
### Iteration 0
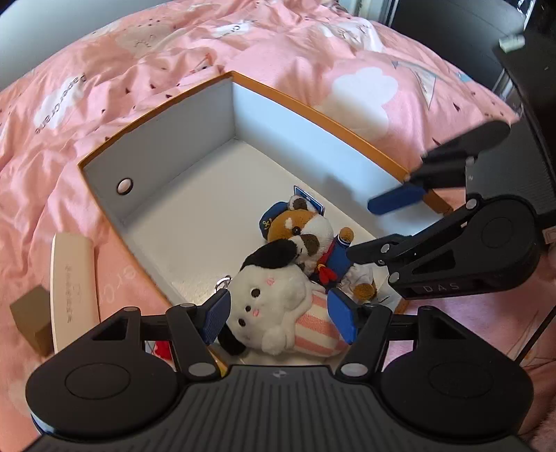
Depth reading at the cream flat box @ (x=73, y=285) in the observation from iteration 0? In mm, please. 211
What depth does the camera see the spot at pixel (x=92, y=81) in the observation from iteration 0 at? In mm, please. 383

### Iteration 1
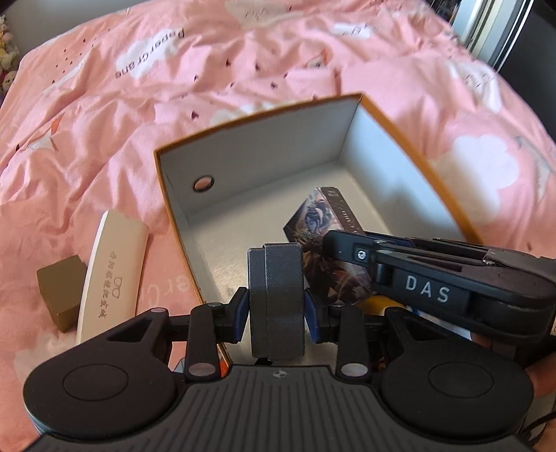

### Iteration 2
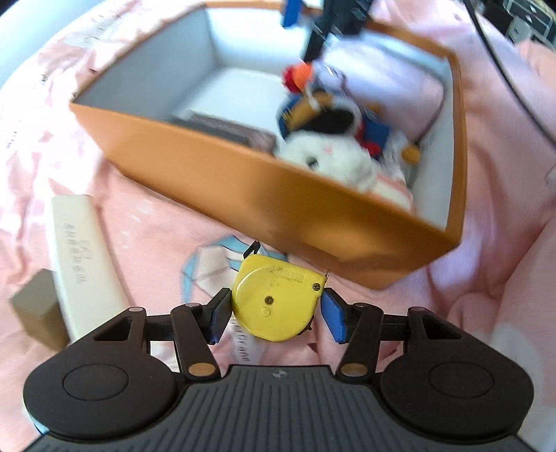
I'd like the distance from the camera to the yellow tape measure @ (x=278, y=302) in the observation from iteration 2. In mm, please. 133
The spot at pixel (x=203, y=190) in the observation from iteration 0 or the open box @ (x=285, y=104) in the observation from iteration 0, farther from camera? spot at pixel (x=203, y=190) in the observation from iteration 0
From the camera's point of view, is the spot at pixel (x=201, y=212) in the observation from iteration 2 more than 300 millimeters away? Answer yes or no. No
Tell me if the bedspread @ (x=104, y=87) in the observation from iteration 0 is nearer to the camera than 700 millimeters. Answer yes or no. Yes
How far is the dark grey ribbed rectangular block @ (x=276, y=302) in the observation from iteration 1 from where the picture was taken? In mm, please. 136
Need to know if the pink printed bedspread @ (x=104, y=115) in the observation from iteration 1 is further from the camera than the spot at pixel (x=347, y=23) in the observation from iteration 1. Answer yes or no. No
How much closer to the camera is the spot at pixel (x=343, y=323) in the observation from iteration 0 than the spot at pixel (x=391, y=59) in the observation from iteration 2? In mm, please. 54
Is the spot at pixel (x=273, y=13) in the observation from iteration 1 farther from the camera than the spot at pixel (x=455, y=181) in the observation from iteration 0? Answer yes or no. Yes
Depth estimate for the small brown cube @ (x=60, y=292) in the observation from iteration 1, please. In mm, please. 188
